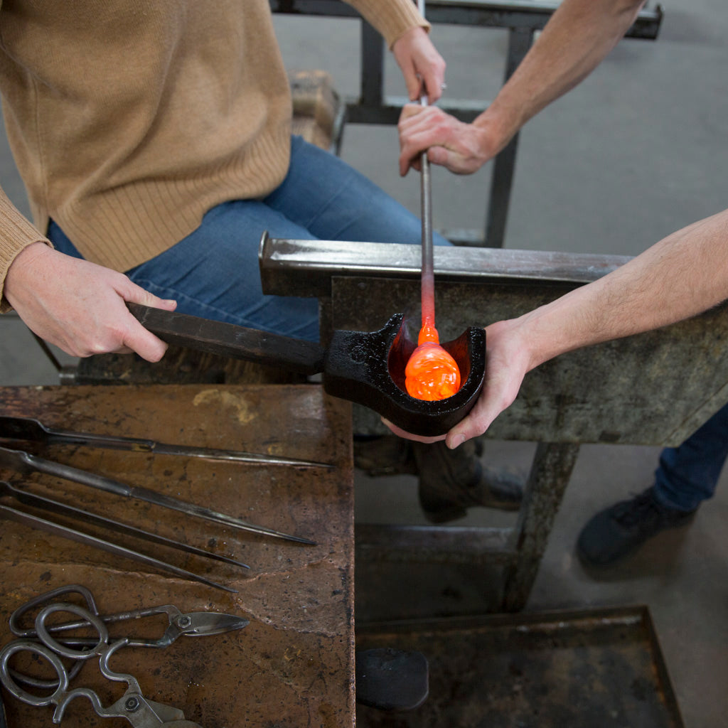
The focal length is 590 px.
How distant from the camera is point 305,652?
2.20 feet

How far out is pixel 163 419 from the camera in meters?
0.90

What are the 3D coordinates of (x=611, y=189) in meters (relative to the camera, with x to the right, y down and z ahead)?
(1.23, -0.87, 2.96)

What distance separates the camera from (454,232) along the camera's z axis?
228 centimetres

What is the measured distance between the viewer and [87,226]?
102 cm

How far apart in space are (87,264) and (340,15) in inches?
48.0

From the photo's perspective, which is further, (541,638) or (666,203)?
(666,203)

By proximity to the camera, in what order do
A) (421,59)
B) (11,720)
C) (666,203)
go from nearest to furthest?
1. (11,720)
2. (421,59)
3. (666,203)

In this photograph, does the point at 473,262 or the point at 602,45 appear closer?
the point at 473,262

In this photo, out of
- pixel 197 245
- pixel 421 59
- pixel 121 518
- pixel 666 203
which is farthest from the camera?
pixel 666 203

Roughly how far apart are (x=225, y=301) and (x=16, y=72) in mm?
484

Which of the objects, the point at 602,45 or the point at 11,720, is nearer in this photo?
the point at 11,720

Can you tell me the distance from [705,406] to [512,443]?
3.19ft

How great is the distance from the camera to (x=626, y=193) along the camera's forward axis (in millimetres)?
2934

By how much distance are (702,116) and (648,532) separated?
2.83 meters

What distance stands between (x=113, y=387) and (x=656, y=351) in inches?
33.8

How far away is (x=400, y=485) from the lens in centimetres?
185

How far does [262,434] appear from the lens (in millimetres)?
876

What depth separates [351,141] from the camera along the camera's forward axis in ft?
10.7

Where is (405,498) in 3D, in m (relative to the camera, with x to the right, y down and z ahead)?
(0.13, 0.41, 1.82)

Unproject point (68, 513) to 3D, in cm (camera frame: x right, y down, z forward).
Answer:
(-38, 19, 76)

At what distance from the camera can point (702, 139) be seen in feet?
10.7

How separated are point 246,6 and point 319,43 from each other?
3.21 meters
